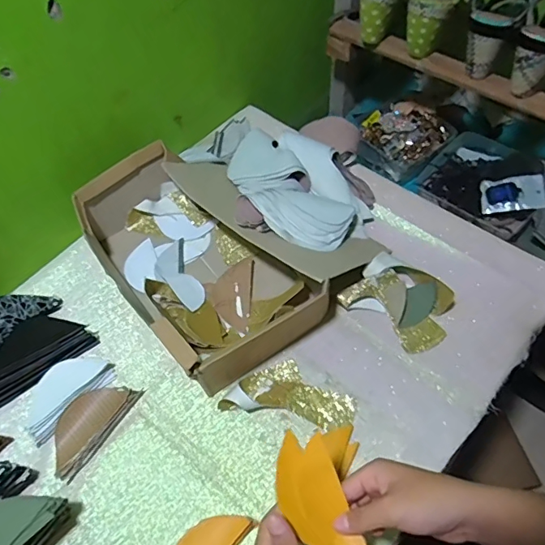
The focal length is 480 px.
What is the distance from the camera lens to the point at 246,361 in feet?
1.917

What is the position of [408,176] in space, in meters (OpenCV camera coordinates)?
(0.262, -0.186, 0.919)

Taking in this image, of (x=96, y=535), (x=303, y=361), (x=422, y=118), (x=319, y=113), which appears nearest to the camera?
(x=96, y=535)

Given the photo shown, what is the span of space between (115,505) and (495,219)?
0.720 meters

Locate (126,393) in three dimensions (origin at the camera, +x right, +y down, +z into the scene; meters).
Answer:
(-0.182, 0.152, 0.595)

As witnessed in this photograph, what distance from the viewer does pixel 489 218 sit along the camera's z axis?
2.689ft

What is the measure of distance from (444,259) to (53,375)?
55.3 centimetres

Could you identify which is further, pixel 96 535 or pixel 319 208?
pixel 319 208

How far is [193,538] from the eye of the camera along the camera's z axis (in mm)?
506

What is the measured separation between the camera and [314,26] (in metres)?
0.884

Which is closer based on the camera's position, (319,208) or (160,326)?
(160,326)

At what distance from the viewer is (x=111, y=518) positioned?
0.531 metres

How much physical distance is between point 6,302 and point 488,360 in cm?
65.7

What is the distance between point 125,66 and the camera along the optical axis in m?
0.642

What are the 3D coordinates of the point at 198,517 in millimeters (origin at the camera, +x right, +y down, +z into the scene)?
(-83, 273, 530)

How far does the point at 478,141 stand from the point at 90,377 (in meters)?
0.796

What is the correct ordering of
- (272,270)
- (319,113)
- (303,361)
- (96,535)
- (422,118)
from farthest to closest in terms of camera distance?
(319,113) > (422,118) > (272,270) > (303,361) > (96,535)

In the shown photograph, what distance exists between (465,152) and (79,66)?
2.257 ft

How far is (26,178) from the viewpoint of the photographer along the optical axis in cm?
64.3

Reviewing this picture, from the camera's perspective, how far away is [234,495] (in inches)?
21.33

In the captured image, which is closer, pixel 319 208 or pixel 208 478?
pixel 208 478

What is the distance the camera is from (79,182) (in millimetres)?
689

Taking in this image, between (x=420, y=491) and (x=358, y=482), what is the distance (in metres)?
0.054
